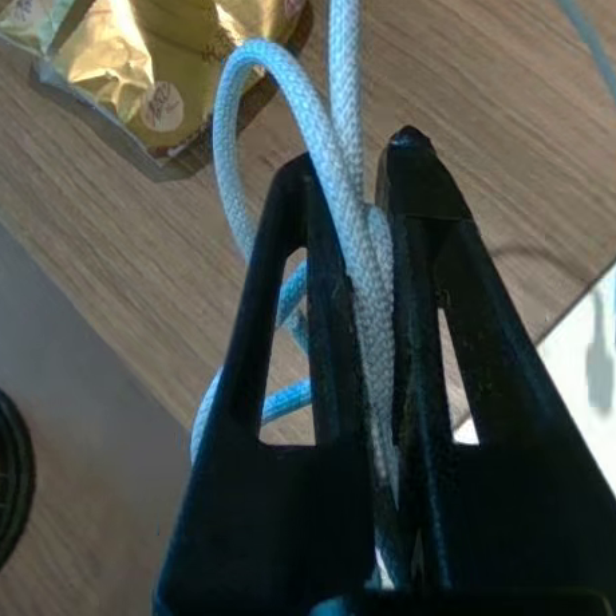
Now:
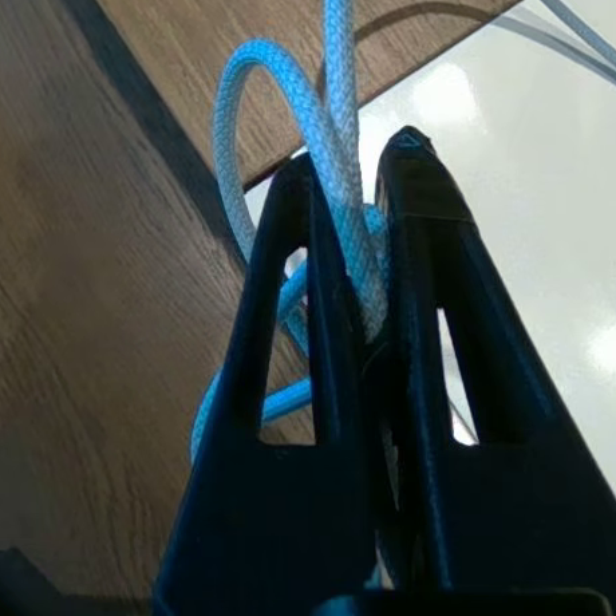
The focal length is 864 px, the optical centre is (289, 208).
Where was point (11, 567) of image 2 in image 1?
out of view
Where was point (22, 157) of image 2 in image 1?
[141, 518]
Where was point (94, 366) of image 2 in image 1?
out of view
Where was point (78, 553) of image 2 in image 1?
out of view
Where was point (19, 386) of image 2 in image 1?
out of view
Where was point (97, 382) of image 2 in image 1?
out of view
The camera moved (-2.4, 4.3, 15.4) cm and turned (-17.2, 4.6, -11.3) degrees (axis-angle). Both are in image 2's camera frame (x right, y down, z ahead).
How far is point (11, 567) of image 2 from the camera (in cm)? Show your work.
Match in image 1: out of view, so can't triangulate
Depth ≈ 64.7 cm
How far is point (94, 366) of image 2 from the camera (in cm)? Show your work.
Match in image 1: out of view, so can't triangulate
Depth ≈ 65.1 cm
